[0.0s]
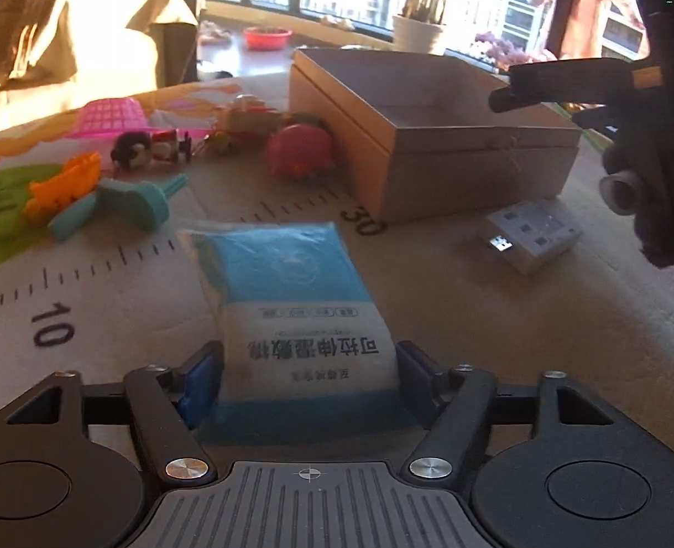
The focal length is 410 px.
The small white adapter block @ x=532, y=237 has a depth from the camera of 25.7 cm.
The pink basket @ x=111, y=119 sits 26.8 cm from the camera.
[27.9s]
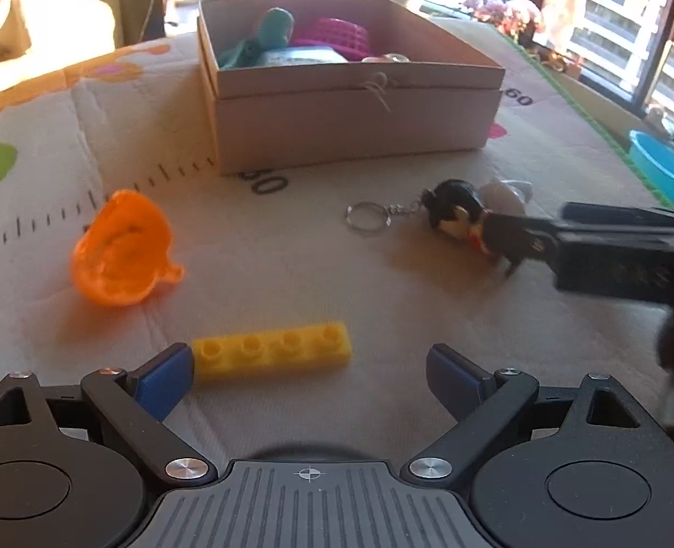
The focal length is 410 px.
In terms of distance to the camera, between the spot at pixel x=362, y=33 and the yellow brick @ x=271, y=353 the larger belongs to the spot at pixel x=362, y=33.
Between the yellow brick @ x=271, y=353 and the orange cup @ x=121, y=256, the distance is 8.6 cm.
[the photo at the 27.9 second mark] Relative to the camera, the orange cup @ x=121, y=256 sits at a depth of 17.7 cm.
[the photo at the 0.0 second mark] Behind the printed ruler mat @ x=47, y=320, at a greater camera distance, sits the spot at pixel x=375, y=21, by 232.3 cm.
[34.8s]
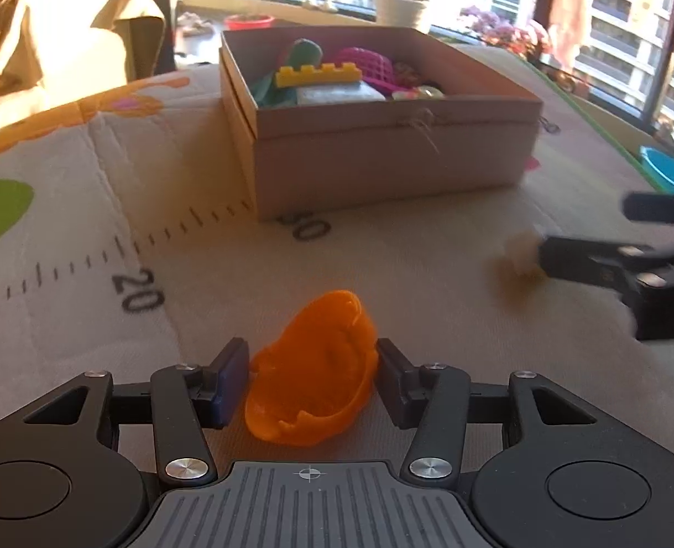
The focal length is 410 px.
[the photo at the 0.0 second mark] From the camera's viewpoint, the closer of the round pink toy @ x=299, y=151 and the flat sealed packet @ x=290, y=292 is the flat sealed packet.
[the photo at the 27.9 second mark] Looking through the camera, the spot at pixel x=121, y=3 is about 69.2 cm away.
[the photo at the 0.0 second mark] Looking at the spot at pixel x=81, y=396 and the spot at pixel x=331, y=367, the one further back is the spot at pixel x=331, y=367.
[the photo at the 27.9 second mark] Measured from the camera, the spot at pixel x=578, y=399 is 8.0 cm away.
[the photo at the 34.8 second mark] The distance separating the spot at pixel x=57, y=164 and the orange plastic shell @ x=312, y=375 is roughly 27.7 cm.
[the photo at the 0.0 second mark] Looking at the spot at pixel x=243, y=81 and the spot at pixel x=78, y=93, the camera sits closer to the spot at pixel x=243, y=81.
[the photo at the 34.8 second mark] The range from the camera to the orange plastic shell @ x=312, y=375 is 13.7 cm.
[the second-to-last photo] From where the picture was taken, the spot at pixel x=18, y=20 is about 52.9 cm away.
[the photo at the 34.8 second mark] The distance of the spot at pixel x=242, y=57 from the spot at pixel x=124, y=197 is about 17.7 cm.
